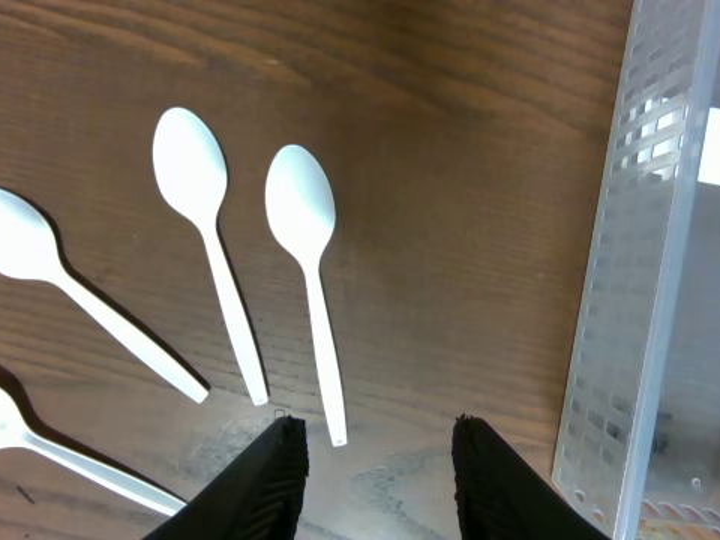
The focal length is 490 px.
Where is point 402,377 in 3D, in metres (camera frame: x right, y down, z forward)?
(0.025, 0.061, 0.279)

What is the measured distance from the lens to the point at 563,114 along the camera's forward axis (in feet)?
0.935

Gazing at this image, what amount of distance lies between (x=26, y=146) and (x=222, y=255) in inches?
4.79

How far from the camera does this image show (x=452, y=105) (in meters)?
0.281

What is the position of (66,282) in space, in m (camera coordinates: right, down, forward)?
(-0.159, 0.007, 0.267)

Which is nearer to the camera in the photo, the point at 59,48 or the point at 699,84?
the point at 699,84

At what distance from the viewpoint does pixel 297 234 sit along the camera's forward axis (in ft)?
0.899

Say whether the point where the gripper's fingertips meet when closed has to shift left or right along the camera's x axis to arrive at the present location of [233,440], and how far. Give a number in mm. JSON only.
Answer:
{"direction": "left", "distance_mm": 72}

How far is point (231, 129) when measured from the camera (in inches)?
10.80

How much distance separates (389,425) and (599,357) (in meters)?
0.120

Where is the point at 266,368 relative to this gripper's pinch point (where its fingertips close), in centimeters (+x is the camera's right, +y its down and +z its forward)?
(-5.4, 2.1, 18.0)

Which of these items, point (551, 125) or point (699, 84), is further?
point (551, 125)

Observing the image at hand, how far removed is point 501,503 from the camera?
0.064 m

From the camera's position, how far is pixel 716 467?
287mm

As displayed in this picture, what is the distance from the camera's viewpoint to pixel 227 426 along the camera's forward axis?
27.3 cm

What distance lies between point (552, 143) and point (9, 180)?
30.6cm

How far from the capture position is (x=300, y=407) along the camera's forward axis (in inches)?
10.85

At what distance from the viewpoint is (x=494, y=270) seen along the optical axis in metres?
0.282

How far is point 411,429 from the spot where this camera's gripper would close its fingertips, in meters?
0.195

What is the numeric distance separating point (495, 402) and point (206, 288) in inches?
6.99

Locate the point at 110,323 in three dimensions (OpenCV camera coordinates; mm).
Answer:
(-136, 29, 269)

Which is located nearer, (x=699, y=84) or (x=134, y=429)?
(x=699, y=84)

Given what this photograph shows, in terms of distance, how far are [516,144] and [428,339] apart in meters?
0.125

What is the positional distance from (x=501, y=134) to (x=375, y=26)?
0.096 m

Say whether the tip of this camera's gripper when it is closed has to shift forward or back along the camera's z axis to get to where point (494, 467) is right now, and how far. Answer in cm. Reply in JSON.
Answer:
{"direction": "back", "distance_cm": 2.4}
